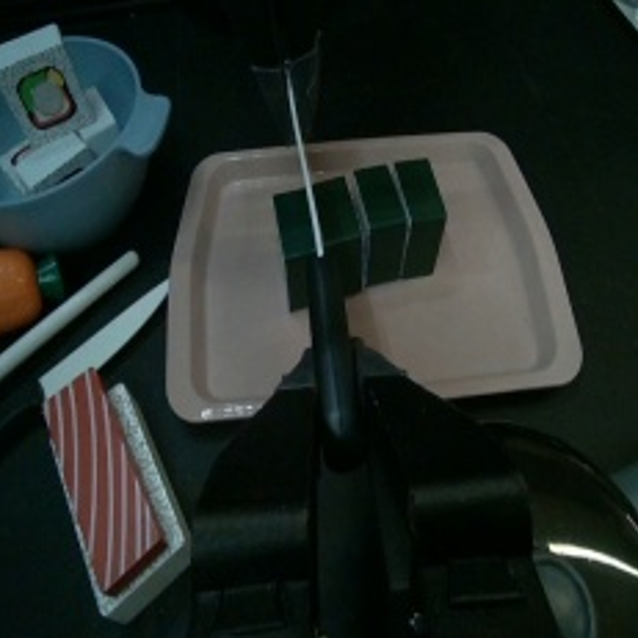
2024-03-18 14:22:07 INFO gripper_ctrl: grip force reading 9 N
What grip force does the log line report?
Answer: The log line reports a grip force of 9 N.
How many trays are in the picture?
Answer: One
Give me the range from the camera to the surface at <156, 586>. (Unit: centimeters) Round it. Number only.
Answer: 20
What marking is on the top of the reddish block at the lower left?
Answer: Pale curved stripes
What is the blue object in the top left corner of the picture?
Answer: A bowl
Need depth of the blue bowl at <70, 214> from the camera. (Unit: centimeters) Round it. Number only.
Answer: 27
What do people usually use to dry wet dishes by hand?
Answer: A tea towel
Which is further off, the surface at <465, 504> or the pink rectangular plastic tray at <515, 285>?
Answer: pink rectangular plastic tray at <515, 285>
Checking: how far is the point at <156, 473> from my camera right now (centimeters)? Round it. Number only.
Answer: 21
